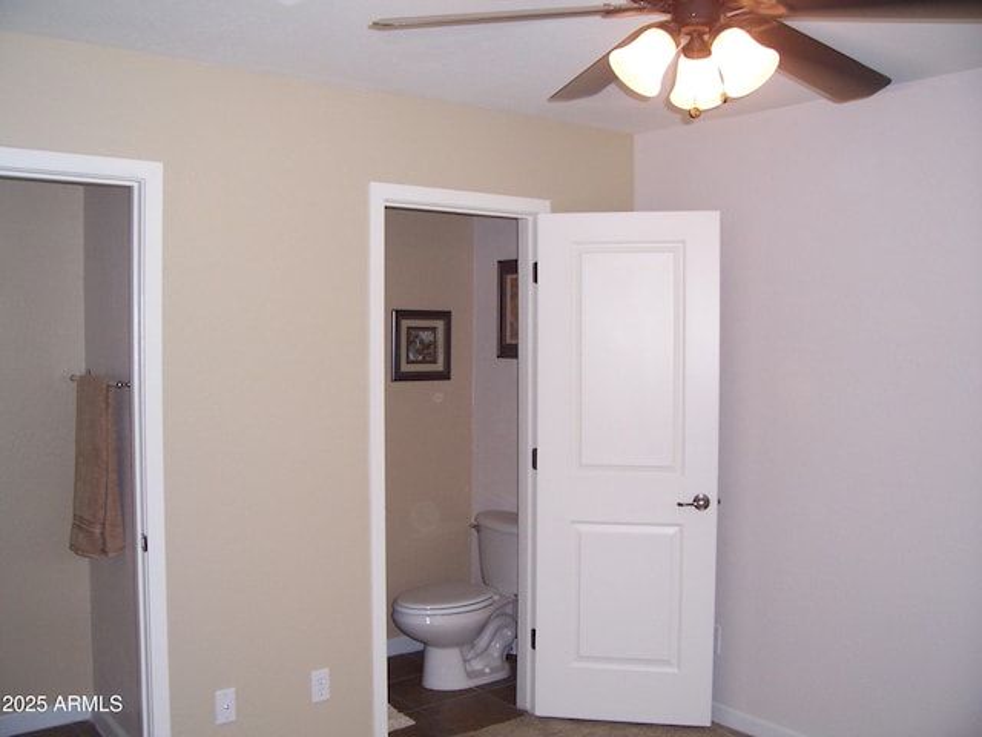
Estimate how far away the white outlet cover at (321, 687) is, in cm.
299.8
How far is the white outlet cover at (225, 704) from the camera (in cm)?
281.1
